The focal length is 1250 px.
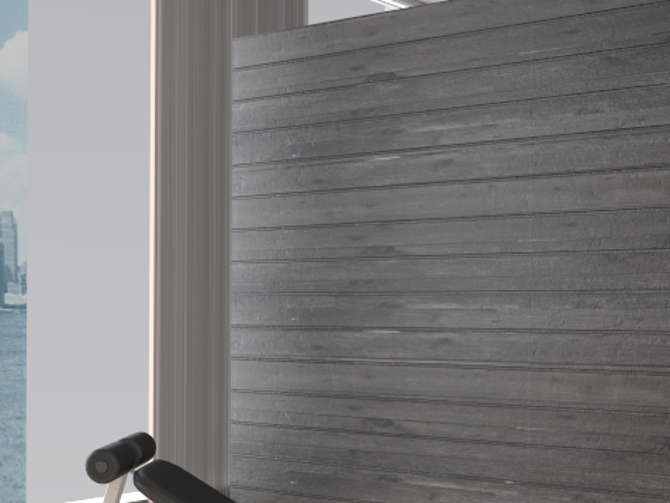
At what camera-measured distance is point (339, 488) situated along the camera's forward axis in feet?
15.0

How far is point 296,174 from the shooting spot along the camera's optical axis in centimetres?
476

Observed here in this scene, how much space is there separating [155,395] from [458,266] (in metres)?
1.54

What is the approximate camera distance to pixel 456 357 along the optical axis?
434cm

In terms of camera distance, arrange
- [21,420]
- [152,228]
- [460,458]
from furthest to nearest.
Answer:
[21,420], [152,228], [460,458]

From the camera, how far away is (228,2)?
18.6 ft

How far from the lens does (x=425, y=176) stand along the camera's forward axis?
445 cm

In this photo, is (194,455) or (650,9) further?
(194,455)

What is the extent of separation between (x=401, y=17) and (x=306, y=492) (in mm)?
1767

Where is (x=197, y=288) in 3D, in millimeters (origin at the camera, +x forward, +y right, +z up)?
(5445, -601, -160)

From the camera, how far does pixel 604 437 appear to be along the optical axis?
404 cm

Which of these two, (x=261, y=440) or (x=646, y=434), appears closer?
(x=646, y=434)

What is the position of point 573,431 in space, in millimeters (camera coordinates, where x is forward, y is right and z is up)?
(4096, 762, -582)

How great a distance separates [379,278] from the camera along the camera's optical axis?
4531 millimetres

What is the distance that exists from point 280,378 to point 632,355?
1.37 metres

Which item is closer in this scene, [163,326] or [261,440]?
[261,440]

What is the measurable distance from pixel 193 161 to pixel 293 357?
1164mm

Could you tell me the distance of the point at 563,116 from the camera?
4.17 metres

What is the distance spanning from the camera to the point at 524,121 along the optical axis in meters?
4.25

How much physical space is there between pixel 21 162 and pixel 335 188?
30.3 meters

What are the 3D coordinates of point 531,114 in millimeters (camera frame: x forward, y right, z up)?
(4234, 638, 445)

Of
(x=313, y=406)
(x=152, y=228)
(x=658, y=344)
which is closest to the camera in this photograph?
(x=658, y=344)

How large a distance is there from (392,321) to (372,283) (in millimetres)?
160
